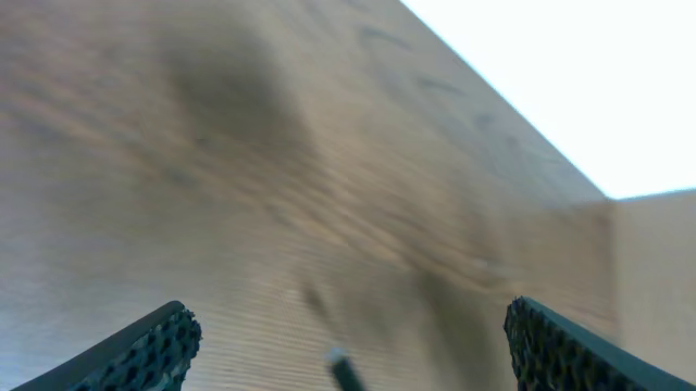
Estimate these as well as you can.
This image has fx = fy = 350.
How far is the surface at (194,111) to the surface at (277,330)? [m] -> 0.191 m
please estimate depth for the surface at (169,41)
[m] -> 0.275 m
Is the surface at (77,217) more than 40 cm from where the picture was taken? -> no
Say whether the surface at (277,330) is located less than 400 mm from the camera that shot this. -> yes
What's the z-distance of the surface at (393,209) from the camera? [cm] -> 39.7 cm
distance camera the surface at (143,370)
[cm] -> 7.5 cm
